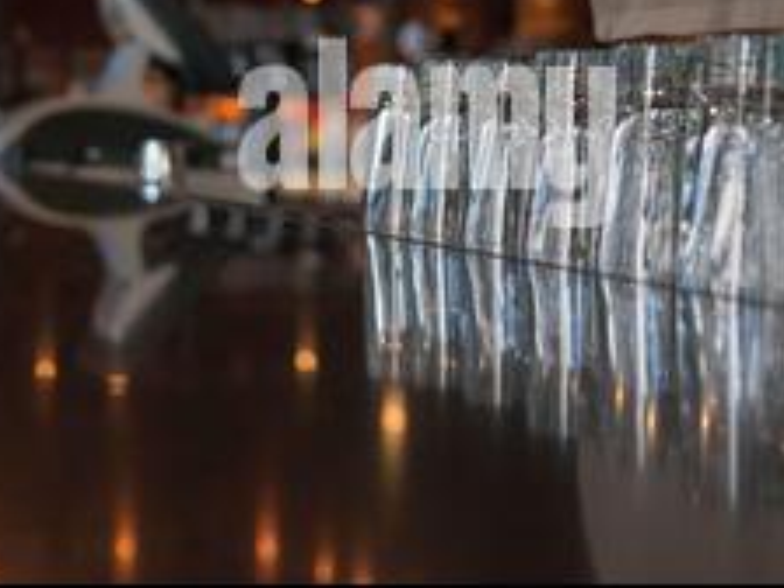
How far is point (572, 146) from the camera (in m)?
1.054
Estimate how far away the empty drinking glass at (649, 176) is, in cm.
98.3
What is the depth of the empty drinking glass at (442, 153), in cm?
122.6
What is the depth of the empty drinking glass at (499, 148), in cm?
114.2
